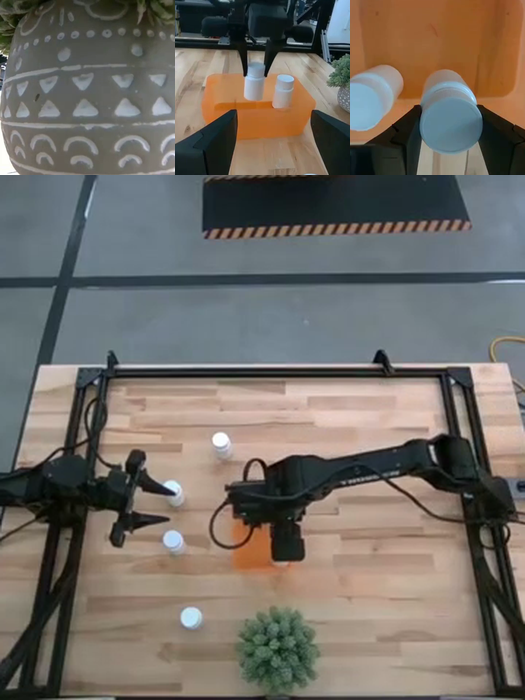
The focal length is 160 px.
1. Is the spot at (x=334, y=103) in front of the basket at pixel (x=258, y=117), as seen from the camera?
no
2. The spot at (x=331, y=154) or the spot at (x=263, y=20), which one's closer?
spot at (x=331, y=154)
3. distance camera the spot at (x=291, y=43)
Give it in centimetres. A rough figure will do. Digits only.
76
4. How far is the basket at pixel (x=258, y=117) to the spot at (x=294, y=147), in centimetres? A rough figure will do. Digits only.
8
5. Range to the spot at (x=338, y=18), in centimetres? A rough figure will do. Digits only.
317
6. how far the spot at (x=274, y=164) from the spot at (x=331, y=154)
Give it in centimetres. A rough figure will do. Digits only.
18
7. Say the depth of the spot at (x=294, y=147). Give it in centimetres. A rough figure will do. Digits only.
28
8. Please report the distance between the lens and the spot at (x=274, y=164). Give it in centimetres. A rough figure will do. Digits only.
25
